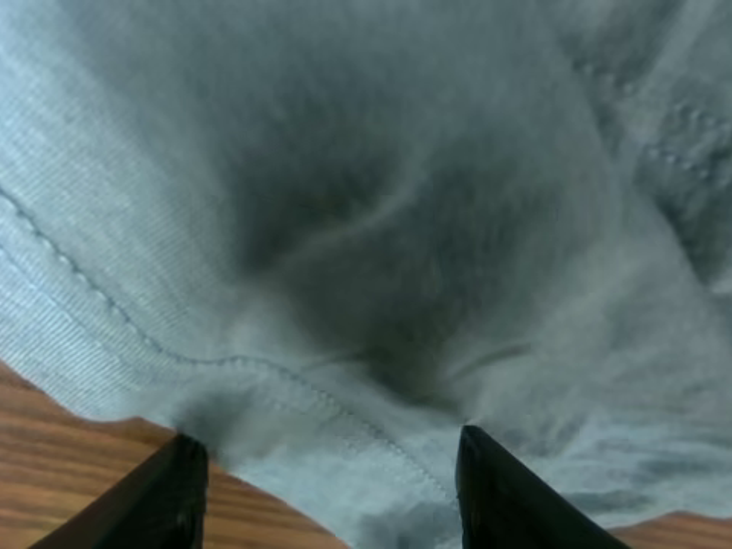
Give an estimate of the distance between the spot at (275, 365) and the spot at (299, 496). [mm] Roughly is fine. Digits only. 42
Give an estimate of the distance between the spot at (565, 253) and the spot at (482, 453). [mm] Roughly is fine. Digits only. 35
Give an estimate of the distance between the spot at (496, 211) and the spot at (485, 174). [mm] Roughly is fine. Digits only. 7
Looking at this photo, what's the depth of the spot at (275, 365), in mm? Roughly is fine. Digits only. 85
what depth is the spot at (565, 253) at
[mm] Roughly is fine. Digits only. 83
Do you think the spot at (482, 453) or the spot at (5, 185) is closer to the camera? spot at (5, 185)
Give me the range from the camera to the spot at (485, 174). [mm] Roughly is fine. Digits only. 74
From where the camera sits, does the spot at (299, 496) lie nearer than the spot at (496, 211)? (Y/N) N.
